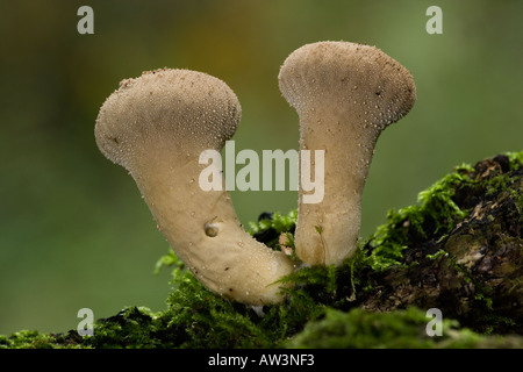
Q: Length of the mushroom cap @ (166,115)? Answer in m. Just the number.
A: 0.036
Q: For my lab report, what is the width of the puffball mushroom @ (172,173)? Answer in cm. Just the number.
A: 3.0
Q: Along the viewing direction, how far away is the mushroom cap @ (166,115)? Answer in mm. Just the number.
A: 203
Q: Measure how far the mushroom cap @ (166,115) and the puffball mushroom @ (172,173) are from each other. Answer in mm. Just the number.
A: 15
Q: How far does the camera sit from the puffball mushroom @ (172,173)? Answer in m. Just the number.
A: 0.208
